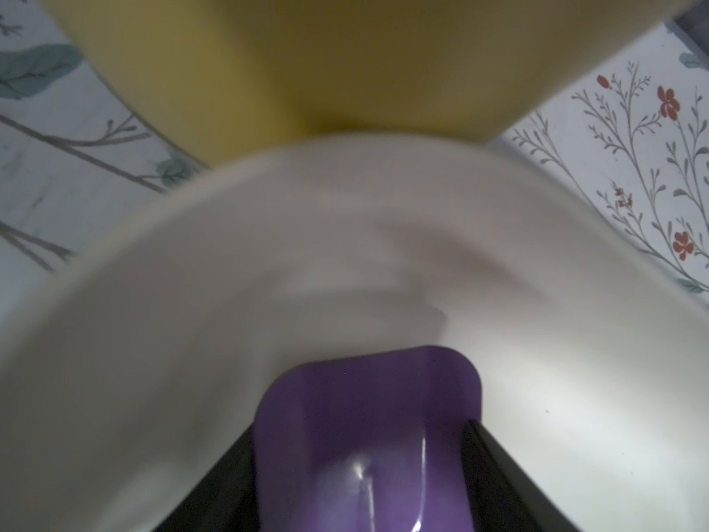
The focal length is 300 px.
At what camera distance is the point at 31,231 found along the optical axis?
0.092 meters

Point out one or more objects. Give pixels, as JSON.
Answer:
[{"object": "yellow pencil cup", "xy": [308, 70]}, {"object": "purple shovel", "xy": [367, 397]}]

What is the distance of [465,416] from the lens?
0.263 ft

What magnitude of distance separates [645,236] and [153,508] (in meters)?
0.238

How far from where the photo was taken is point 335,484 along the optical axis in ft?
0.234

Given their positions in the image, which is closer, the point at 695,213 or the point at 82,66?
the point at 82,66

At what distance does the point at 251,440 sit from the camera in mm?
83

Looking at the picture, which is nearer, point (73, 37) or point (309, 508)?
point (309, 508)

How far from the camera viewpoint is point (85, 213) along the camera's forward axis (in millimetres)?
95

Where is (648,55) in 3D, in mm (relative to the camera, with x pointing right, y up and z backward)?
(166, 112, -162)

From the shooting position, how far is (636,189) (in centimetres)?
15.3

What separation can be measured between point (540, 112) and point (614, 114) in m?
0.049

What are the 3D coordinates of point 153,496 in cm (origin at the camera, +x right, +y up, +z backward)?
(-6.0, -6.4, -9.1)

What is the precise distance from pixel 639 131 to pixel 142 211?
237mm

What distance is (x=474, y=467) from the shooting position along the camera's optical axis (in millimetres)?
81

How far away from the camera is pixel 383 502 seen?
7.2cm

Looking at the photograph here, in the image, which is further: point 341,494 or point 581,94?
point 581,94
